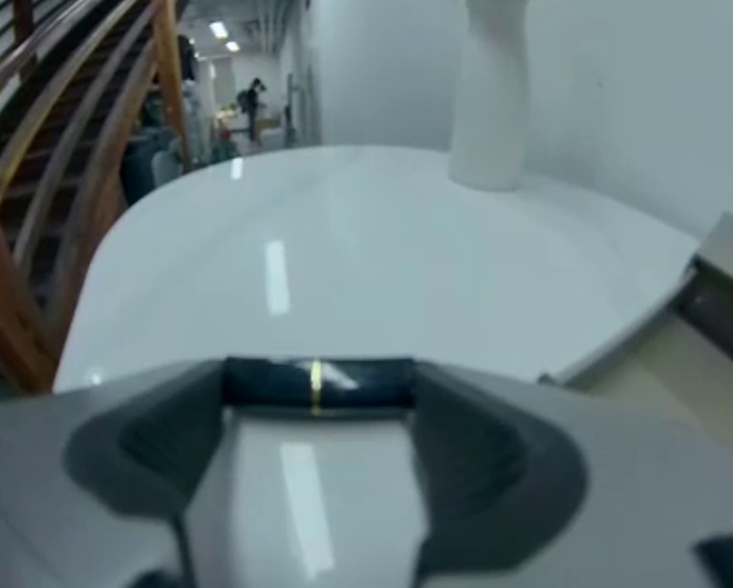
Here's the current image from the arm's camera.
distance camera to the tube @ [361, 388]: 10.1 centimeters.
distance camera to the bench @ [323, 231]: 23.9 centimeters.
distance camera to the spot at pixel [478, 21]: 22.1 centimeters.
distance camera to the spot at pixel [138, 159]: 125.1 centimeters.
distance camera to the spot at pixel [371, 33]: 94.2 centimeters.
